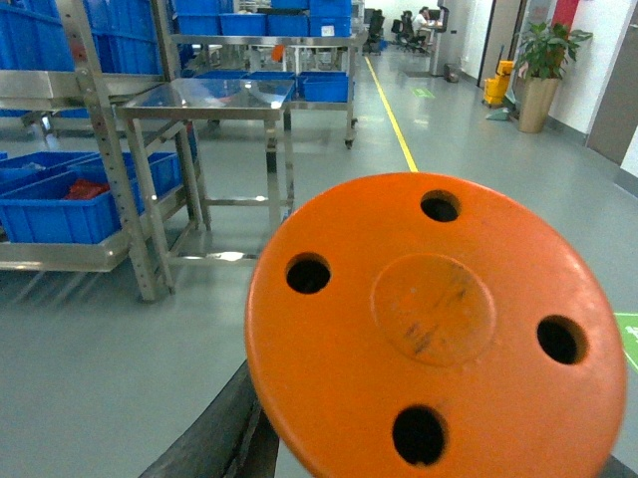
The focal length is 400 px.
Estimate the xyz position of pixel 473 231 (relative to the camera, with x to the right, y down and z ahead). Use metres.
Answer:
(0.031, -0.004, 0.085)

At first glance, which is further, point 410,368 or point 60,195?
point 60,195

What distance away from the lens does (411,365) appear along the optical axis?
7.3 cm

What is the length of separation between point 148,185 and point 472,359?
157.2cm

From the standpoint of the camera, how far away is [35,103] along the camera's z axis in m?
1.107

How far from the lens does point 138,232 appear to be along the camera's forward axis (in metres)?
1.501

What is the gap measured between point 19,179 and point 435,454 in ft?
6.651

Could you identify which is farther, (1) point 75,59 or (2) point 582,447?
(1) point 75,59

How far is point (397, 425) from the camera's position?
7.0 cm

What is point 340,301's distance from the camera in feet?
0.261

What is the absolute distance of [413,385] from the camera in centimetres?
7.1

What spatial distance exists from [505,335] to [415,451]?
0.027 m

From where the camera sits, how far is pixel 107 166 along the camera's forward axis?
1345 mm

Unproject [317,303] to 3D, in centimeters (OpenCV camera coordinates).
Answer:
(-0.2, 1.1, 7.9)

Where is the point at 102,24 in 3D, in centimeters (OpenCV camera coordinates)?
(-82.1, -82.0, 145.2)

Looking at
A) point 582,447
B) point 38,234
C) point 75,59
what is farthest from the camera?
point 38,234

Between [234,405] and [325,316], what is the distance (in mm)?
24

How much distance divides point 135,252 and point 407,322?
1.633 metres

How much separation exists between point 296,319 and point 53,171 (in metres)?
2.154

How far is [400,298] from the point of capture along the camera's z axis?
0.079 meters

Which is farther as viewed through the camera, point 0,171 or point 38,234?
point 0,171

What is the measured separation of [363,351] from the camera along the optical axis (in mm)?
74

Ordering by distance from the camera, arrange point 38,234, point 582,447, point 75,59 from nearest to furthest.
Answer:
1. point 582,447
2. point 75,59
3. point 38,234
